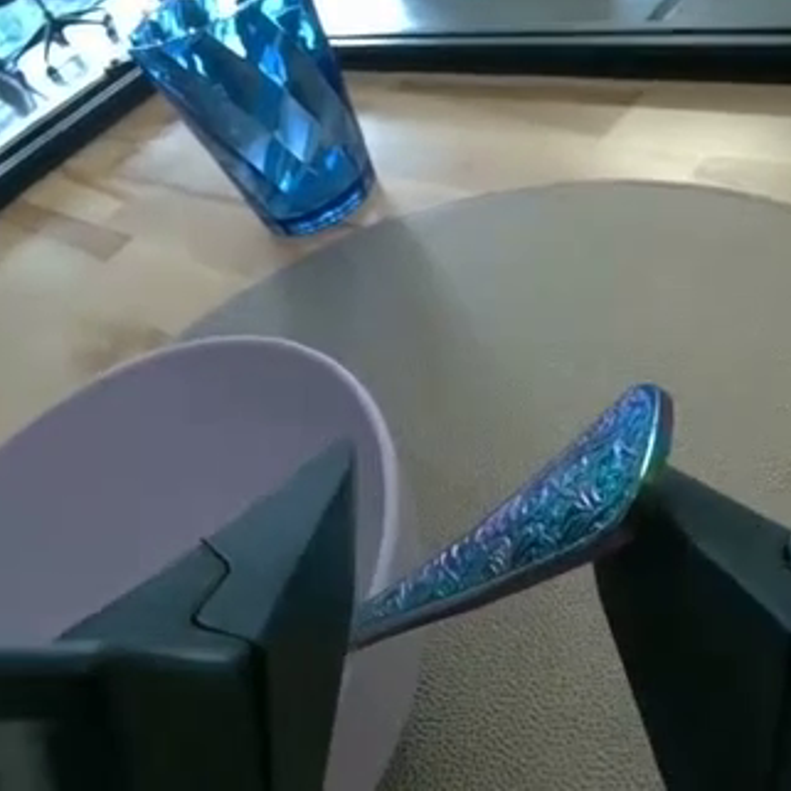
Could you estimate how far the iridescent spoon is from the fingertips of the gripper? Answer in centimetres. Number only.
2.3
